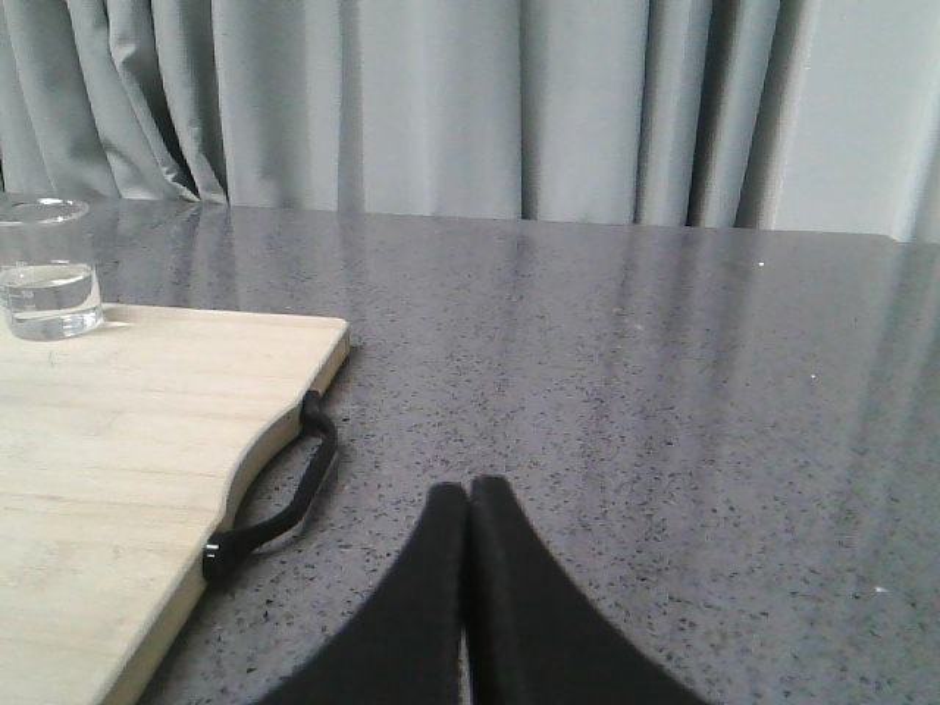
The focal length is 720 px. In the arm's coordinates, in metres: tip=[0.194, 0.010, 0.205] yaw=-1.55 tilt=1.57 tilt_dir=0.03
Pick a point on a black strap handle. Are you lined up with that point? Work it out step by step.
Black strap handle: at (307, 489)
Where the gripper would land, going straight down: below the picture
Gap right in the picture ≈ -0.061 m
Gap up in the picture ≈ 0.130 m
Picture right, in the arm's axes = (cos(yaw), sin(yaw)) = (cos(-1.55), sin(-1.55)) = (0.021, -1.000)
Picture up, in the arm's axes = (-sin(yaw), cos(yaw)) = (1.000, 0.021)
Move = gap right × picture right + gap up × picture up = -0.061 × (0.021, -1.000) + 0.130 × (1.000, 0.021) = (0.129, 0.064) m
New position = tip + move = (0.194, 0.010) + (0.129, 0.064) = (0.323, 0.074) m
Length of the move = √(0.129² + 0.064²) = 0.144 m
Lined up (within 0.02 m)? 0.144 ≥ 0.02, so no
